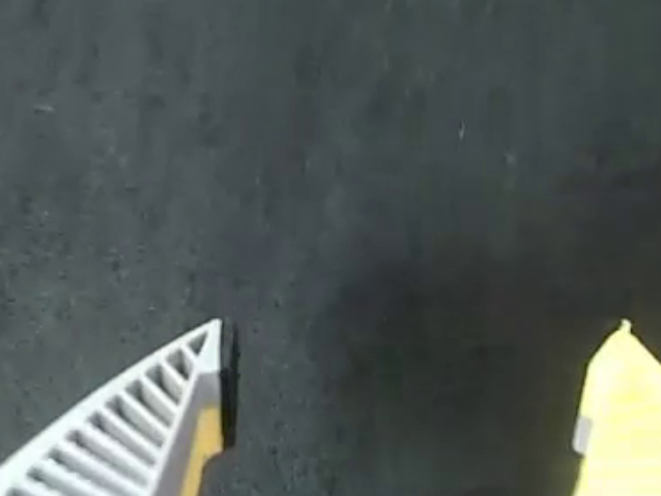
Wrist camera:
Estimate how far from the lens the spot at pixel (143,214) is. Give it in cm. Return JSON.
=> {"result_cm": 15.7}
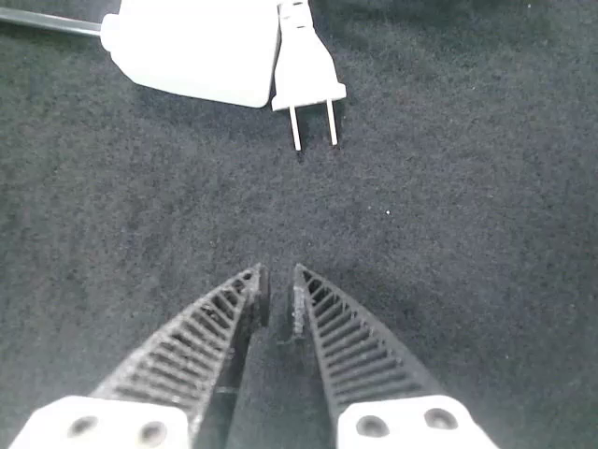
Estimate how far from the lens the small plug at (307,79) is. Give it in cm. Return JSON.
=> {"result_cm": 13.7}
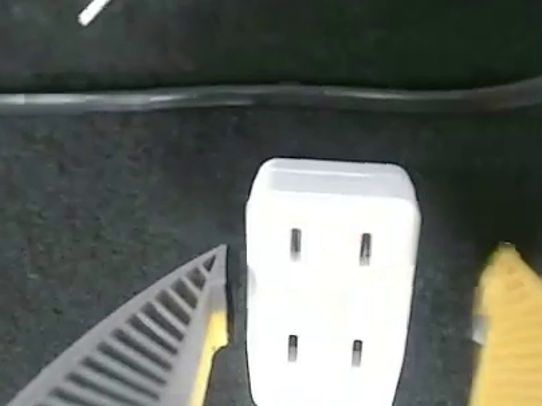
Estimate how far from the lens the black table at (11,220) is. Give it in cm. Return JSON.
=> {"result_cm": 14.4}
